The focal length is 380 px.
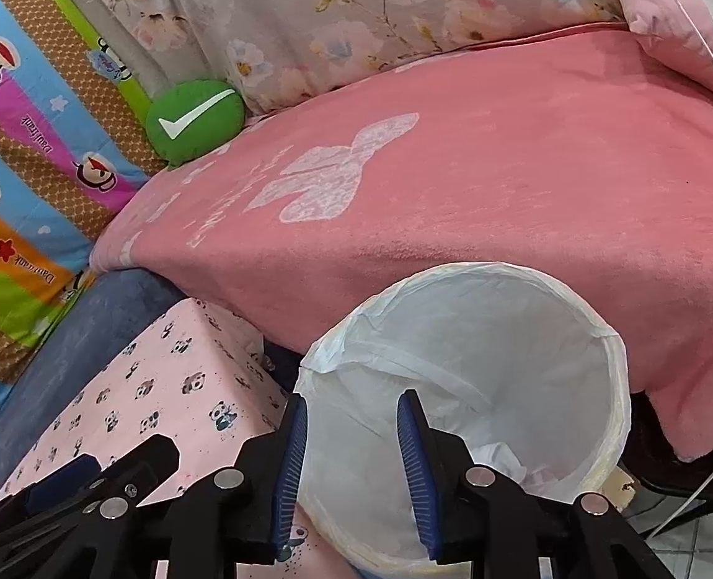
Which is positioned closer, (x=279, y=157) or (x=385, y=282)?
(x=385, y=282)

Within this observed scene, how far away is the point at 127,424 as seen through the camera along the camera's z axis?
0.395 metres

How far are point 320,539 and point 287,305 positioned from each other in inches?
13.74

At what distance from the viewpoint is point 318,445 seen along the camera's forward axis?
0.922ft

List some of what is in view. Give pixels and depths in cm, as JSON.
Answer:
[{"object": "white plastic bag", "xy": [472, 380], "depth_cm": 40.9}]

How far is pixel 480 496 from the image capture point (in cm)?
7.0

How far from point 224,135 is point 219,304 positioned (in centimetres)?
75.8

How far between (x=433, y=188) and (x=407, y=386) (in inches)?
8.08

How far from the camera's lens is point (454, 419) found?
1.439 feet

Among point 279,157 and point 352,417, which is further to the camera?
point 279,157

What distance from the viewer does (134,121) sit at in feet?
3.566

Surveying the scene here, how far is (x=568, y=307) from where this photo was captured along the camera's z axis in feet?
0.828

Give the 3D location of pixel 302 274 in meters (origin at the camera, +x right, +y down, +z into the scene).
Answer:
(-0.064, -0.018, 0.458)

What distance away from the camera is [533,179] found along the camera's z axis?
32.6 centimetres

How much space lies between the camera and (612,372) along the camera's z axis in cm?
19.7

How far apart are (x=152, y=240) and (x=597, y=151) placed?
79.9cm

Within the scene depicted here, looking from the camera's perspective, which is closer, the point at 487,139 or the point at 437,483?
the point at 437,483

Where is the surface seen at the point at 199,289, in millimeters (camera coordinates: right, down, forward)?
(-296, -2, 687)
